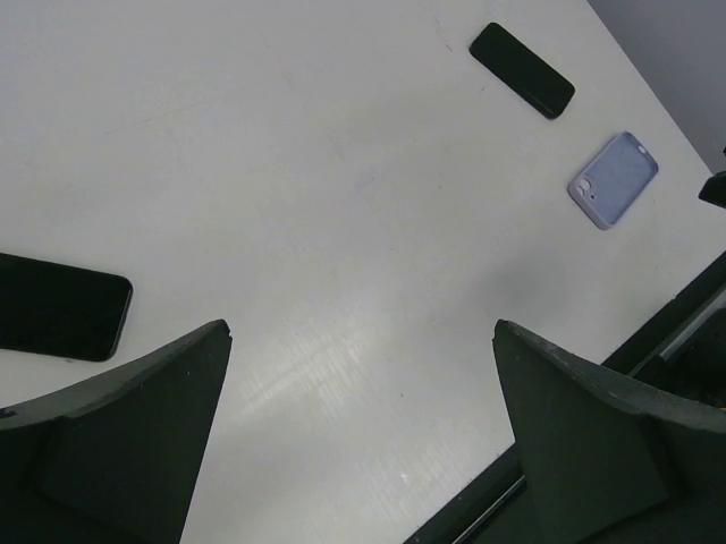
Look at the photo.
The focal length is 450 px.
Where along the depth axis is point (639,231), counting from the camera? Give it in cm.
About 55.4 centimetres.
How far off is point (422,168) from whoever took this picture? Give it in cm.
About 48.1 centimetres.
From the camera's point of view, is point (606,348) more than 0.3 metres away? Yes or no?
Yes.
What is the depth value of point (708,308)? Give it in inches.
About 21.7 inches.
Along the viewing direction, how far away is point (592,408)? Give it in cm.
About 8.5 centimetres.
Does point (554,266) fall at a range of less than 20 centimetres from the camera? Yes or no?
No.
